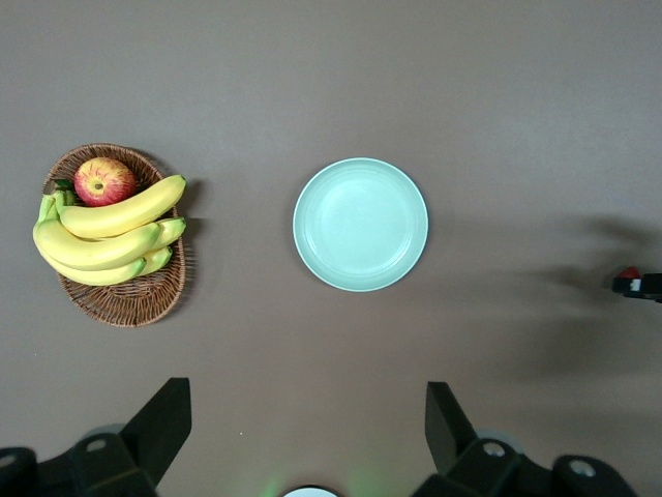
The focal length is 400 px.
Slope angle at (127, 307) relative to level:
28°
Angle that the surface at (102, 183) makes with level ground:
4°
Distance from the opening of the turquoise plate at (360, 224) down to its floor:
18 mm
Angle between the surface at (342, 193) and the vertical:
89°
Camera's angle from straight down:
10°
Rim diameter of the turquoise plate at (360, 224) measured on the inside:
186 mm
